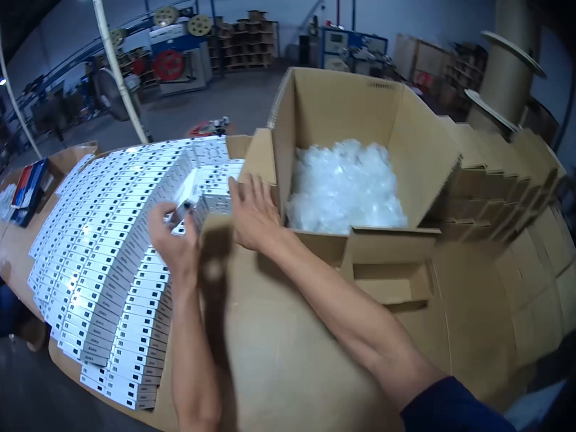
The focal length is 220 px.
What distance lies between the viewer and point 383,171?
57.1cm

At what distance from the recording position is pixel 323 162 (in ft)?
1.980

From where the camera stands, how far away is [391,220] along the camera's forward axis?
0.499 meters

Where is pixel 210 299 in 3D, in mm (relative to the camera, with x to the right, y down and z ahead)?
(-183, 200, 481)

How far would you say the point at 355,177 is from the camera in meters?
0.528

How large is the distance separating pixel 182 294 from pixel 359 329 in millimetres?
264

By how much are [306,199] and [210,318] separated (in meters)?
0.361

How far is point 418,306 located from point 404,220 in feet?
0.664

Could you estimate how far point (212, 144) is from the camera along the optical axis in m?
0.614

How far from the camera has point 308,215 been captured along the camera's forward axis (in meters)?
0.493

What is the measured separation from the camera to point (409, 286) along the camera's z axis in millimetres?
499

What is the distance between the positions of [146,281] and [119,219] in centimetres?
16.0

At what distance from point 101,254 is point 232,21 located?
6323 mm

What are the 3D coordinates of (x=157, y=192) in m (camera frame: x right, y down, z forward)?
(-0.327, -0.060, 0.490)

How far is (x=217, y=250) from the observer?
1.858 ft

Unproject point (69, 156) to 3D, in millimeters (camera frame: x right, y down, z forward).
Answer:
(-1122, -316, 695)

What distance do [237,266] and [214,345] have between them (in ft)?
0.687

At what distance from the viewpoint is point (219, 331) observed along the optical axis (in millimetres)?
440
